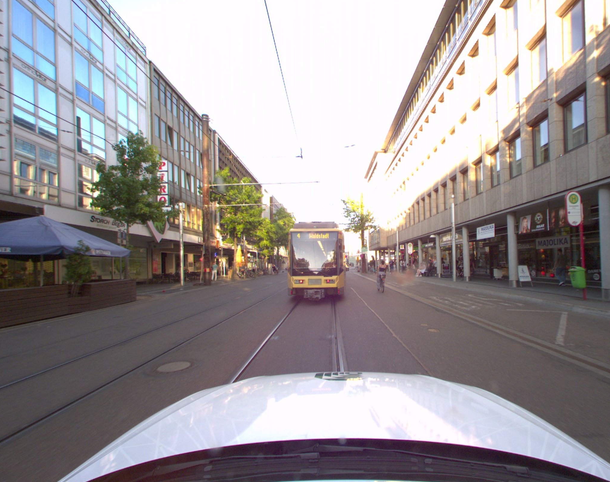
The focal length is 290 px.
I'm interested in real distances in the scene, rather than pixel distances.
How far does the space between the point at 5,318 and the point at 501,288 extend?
18.0m

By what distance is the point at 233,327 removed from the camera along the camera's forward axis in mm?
7411

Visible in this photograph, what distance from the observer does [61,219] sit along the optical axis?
13.5 meters

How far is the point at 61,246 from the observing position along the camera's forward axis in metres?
10.1

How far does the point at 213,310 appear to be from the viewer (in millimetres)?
10644

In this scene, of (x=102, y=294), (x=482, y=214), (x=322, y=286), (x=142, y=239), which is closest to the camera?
(x=322, y=286)

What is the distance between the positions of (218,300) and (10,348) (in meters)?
7.77

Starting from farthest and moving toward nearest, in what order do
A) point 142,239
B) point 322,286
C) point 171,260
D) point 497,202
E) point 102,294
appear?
point 171,260 > point 142,239 > point 497,202 > point 102,294 > point 322,286

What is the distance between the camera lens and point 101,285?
11.6 metres

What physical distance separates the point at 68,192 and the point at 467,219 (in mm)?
23109

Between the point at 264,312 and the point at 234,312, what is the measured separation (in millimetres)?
1277

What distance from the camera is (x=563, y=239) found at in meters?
14.2

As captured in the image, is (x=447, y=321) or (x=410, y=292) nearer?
(x=447, y=321)

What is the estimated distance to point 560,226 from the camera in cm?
1084

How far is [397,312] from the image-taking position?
863 cm

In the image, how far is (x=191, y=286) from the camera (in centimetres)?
2168

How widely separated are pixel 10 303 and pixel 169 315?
12.3 ft

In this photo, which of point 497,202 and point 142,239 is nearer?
point 497,202

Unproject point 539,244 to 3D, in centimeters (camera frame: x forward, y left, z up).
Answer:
(1601, -1402, -19)

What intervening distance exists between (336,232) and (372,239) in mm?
45280

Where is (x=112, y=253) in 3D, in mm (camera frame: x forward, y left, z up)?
(12813, 7777, -580)

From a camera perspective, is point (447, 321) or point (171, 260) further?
point (171, 260)

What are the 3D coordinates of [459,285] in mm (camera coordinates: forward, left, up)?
(15302, -8714, -2432)
